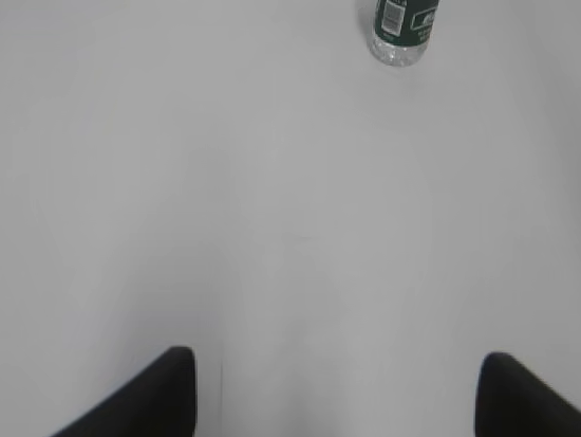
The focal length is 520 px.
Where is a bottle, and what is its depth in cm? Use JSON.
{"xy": [401, 26], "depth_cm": 50.7}
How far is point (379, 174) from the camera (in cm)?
45.9
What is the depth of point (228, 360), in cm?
35.9
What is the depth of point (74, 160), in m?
0.447
